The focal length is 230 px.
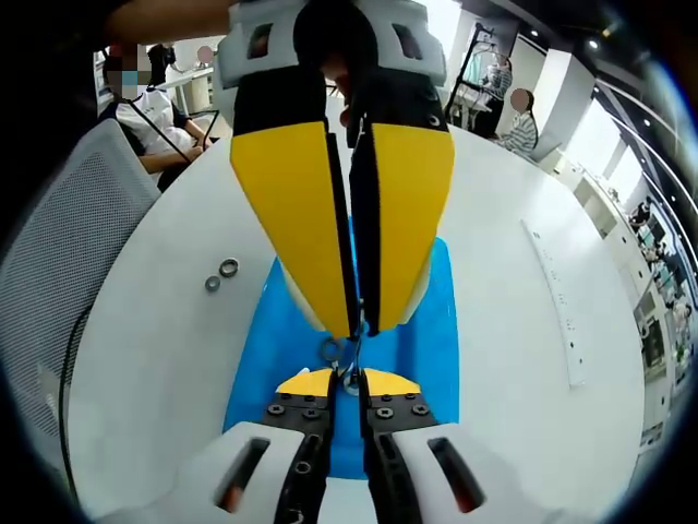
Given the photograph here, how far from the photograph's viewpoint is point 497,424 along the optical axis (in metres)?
0.137

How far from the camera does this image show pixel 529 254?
272 millimetres

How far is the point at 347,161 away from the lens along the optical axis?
12.66 inches

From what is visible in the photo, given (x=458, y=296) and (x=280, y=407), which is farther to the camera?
(x=458, y=296)

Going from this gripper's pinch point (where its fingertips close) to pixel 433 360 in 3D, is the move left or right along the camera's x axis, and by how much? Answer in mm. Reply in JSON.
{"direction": "right", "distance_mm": 52}

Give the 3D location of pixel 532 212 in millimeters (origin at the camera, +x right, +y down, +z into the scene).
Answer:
(376, -112, 357)

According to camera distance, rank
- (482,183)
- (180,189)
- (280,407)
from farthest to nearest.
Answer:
1. (482,183)
2. (180,189)
3. (280,407)

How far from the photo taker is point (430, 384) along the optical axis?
132mm

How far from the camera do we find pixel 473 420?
0.139m

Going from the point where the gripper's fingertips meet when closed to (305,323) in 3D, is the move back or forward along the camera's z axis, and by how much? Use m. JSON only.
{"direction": "forward", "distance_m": 0.047}

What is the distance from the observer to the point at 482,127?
1694 millimetres

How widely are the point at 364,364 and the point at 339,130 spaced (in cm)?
41.0

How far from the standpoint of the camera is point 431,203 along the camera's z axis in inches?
1.86

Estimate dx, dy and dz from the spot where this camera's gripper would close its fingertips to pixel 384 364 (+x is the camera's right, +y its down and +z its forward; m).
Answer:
(0.021, 0.011, 0.036)

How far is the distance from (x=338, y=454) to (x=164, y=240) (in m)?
0.265

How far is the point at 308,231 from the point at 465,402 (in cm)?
18.9

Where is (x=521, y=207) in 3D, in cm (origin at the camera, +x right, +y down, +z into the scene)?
(33.8, -11.6, 35.3)

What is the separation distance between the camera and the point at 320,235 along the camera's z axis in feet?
0.146

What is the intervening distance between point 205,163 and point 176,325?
0.266 meters

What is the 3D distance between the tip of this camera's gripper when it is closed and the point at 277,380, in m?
0.059

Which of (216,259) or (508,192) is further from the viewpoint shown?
(508,192)

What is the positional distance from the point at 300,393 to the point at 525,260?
1.088 feet

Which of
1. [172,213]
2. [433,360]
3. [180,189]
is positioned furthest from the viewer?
[180,189]

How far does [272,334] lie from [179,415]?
0.349 feet

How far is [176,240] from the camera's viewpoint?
0.197 m

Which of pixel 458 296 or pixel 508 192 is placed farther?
pixel 508 192

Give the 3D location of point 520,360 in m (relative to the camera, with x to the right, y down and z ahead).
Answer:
(0.175, 0.096, 0.175)
